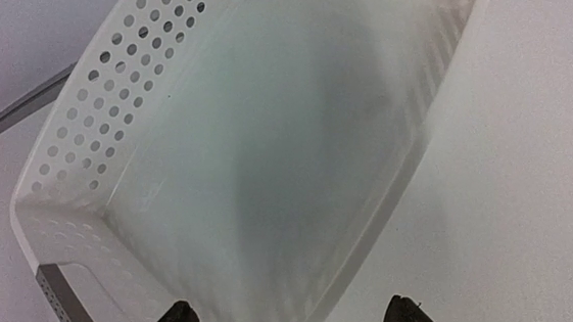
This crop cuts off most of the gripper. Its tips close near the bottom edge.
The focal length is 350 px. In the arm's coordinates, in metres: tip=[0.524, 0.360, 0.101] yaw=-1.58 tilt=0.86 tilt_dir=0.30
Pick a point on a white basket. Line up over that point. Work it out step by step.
White basket: at (224, 143)
Spot straight below the gripper: (353, 290)
Offset right in the picture ~ -0.084 m
Offset up in the picture ~ 0.097 m
Picture right, in the arm's axes = (cos(yaw), sin(yaw)) = (cos(-1.58), sin(-1.58)) = (-0.009, -1.000)
Picture up, in the arm's axes = (-sin(yaw), cos(yaw)) = (1.000, -0.009)
Move = offset right * picture right + offset up * picture up = -0.084 * (-0.009, -1.000) + 0.097 * (1.000, -0.009) = (0.098, 0.083) m
New position = tip + move = (0.524, 0.360) + (0.098, 0.083) = (0.622, 0.443) m
Distance to move = sqrt(0.098**2 + 0.083**2) = 0.128 m
Lined up before moving (within 0.02 m)? 0.128 >= 0.02, so no
